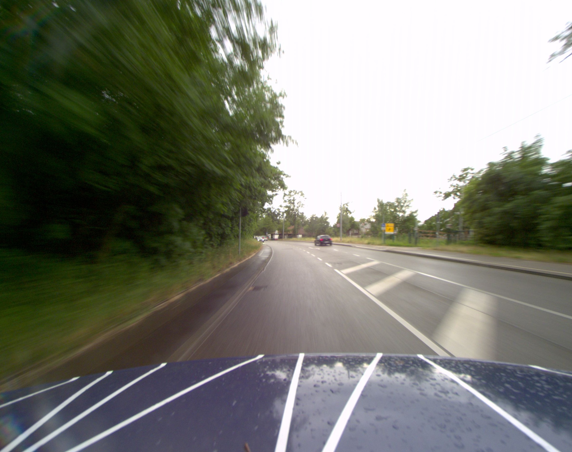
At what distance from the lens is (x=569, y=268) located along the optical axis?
804cm

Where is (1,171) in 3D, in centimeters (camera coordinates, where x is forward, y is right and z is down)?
(361, -400, -75)

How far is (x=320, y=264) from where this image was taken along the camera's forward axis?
12.5 meters

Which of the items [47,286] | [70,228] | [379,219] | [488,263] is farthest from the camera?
[379,219]

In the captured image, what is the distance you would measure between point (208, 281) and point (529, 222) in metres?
16.8

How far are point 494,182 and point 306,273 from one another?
14.2 meters

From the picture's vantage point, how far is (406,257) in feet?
45.9

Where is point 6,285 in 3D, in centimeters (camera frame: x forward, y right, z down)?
(471, -525, 114)

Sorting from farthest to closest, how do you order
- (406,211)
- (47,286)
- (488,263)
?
1. (406,211)
2. (488,263)
3. (47,286)

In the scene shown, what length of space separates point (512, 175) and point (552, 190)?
75.2 inches

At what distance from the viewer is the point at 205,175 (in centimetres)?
445

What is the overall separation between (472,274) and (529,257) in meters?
6.37

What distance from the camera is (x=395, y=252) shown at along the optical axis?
54.5 ft

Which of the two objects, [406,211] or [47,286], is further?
[406,211]

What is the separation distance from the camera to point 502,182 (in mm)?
13214

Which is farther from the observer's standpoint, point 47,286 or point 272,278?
point 272,278

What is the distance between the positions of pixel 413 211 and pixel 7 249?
33836mm

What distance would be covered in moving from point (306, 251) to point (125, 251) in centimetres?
1748

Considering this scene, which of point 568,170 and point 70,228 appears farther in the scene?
point 568,170

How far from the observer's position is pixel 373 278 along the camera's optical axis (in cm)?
803

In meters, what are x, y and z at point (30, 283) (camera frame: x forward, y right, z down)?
(4.32, -4.44, 1.03)

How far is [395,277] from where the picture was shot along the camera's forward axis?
804cm

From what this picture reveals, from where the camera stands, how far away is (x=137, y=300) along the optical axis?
437cm
